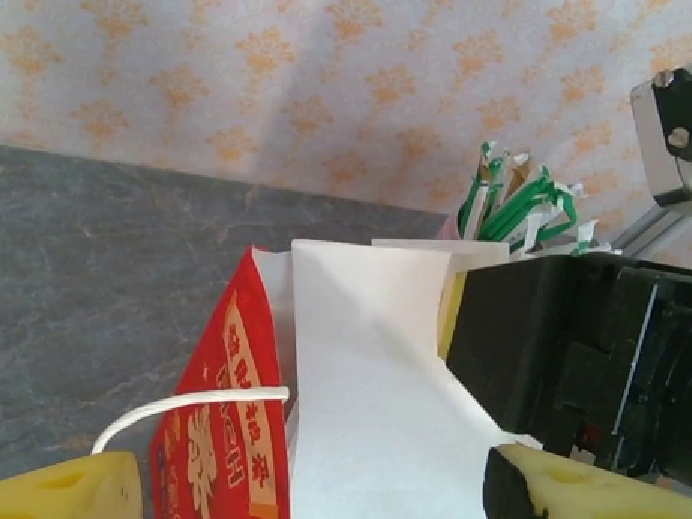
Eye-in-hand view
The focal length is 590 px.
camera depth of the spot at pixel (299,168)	71.1 cm.
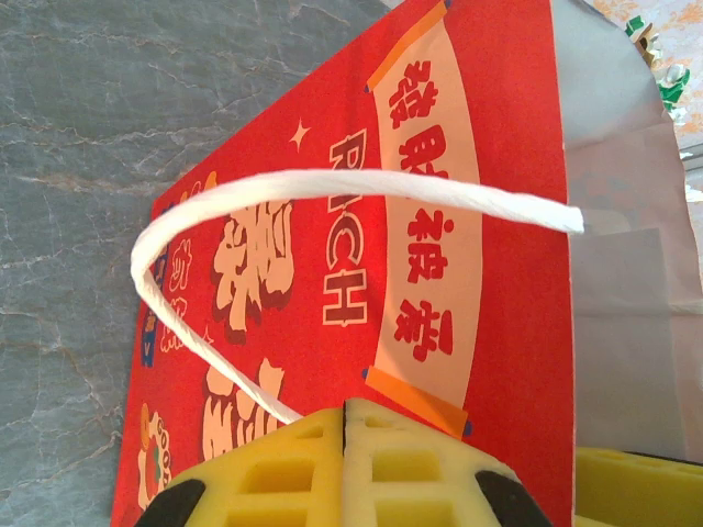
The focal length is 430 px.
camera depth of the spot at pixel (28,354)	24.7 cm.
